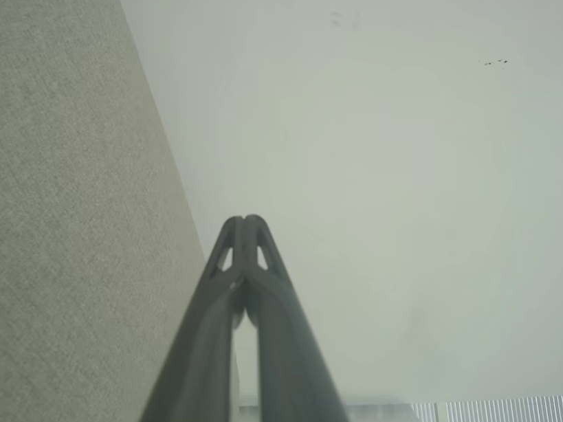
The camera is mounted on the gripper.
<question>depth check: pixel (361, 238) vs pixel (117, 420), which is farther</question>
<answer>pixel (361, 238)</answer>
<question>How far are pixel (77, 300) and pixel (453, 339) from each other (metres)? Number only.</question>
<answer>1.075</answer>
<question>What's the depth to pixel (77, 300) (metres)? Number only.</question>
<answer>0.207</answer>
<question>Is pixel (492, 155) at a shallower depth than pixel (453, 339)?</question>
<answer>yes</answer>
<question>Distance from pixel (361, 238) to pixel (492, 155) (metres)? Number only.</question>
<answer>0.305</answer>
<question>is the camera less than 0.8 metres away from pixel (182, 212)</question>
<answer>yes</answer>
